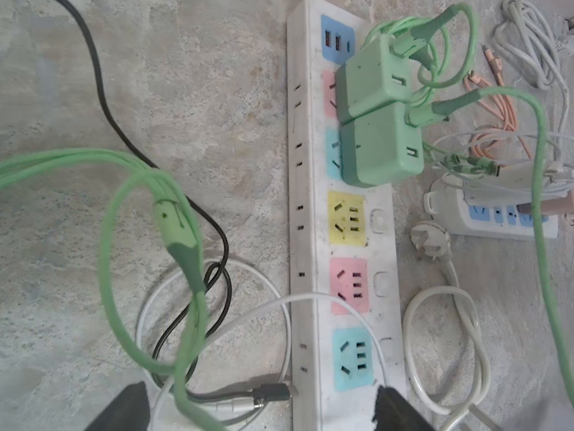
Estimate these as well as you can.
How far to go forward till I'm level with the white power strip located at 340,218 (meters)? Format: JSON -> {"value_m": 0.143}
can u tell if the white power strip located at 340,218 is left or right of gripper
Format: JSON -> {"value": "right"}
